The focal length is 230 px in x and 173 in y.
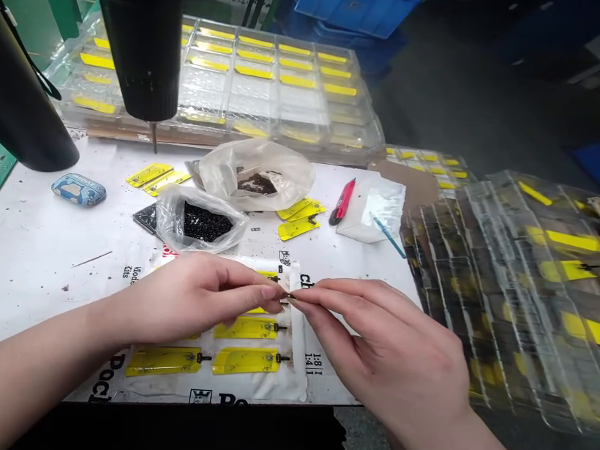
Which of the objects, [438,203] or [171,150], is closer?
[171,150]

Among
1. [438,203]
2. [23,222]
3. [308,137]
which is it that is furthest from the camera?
[438,203]

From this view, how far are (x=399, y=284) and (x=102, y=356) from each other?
15.71 inches

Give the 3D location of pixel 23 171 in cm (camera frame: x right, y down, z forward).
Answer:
(-35.8, -10.3, 20.1)

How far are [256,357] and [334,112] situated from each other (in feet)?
1.886

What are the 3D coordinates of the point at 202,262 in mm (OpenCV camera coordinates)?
(-72, 39, 167)

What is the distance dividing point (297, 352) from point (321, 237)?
20.9 centimetres

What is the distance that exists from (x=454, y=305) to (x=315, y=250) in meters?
0.277

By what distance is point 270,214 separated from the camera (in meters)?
0.373

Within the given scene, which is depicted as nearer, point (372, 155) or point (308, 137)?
point (308, 137)

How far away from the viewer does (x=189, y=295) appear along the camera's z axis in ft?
0.470

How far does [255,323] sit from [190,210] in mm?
215

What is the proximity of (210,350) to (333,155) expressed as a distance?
45.4 centimetres

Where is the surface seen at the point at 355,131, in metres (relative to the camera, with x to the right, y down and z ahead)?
(0.092, -0.234, 0.531)

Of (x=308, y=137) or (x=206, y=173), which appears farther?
(x=308, y=137)

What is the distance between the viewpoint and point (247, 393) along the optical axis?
0.770 feet

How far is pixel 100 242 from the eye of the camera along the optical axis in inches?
8.65

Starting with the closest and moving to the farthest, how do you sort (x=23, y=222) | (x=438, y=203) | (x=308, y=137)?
(x=23, y=222) < (x=308, y=137) < (x=438, y=203)

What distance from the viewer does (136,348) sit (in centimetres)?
19.3

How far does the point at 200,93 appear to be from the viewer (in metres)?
0.362

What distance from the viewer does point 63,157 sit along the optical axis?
22.8cm

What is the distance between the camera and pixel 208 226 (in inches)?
11.85

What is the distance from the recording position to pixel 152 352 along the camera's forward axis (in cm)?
20.0
